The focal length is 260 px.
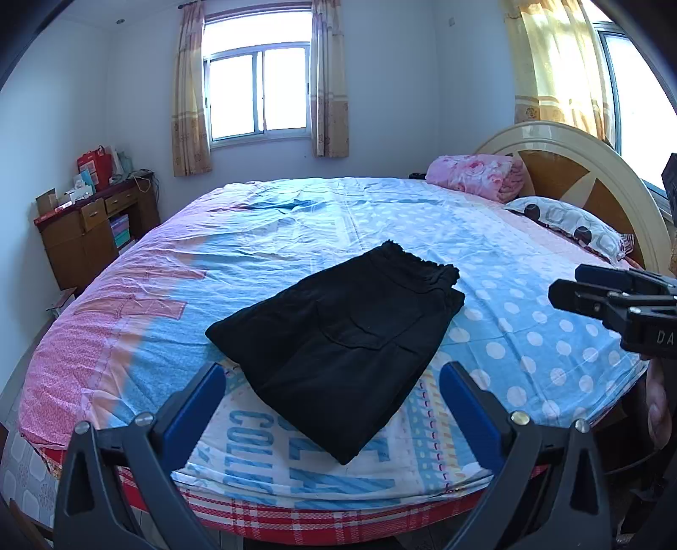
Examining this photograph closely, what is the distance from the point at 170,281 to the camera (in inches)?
16.82

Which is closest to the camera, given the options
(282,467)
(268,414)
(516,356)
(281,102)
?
(282,467)

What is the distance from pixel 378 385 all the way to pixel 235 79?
2705mm

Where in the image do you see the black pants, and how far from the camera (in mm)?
(339, 339), 283 mm

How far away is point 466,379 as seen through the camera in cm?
8.9

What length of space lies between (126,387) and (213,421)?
0.139 m

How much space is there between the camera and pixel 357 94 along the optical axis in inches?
72.75

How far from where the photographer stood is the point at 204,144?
73.21 inches

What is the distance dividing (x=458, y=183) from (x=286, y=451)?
57.30 inches

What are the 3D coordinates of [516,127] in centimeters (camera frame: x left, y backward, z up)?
(-117.6, -108.3, 102.6)

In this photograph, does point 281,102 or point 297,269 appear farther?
point 281,102

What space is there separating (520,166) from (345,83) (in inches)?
62.72

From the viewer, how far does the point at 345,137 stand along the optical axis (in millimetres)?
2006

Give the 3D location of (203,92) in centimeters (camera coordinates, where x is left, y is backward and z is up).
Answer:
(114.0, -159.7, 176.5)

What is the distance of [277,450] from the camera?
8.38 inches

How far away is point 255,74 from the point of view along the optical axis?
5.564 ft

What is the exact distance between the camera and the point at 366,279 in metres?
0.365

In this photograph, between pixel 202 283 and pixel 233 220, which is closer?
pixel 202 283
